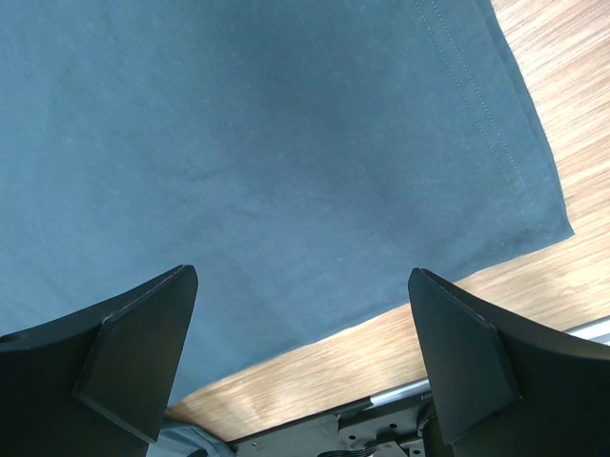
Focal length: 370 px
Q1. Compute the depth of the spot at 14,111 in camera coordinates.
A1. I'd estimate 22.7 centimeters.

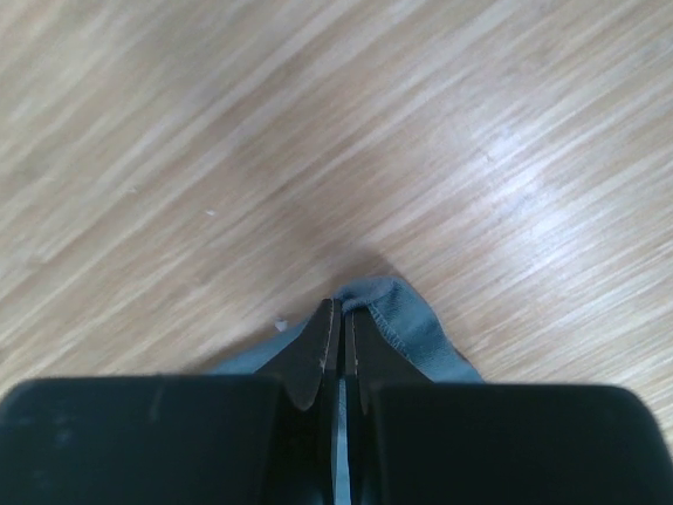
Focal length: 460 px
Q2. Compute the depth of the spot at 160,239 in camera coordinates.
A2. I'd estimate 15.6 centimeters.

